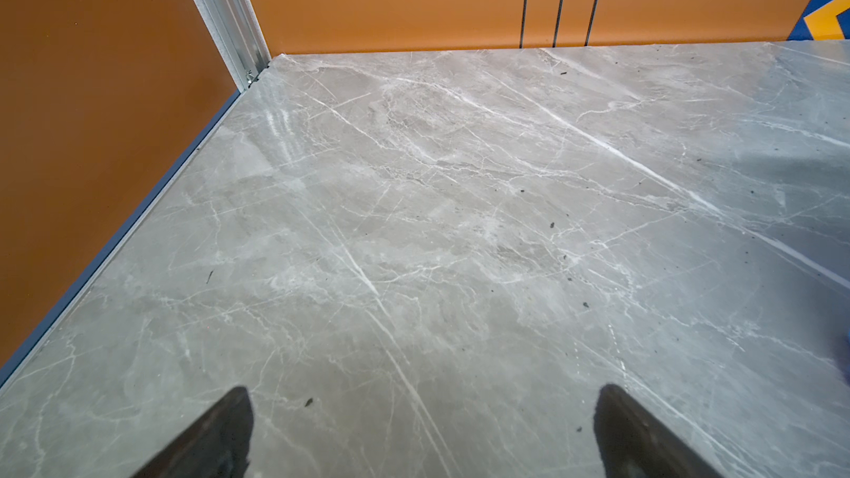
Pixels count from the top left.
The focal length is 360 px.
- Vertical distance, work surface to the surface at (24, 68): 8.9cm
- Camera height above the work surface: 18.0cm
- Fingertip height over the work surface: 7.8cm
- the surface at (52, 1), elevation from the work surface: 11.3cm
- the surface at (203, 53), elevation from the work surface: 2.3cm
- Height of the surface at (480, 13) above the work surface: 2.3cm
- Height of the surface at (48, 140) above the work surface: 4.8cm
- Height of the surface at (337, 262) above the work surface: 0.0cm
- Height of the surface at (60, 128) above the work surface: 4.9cm
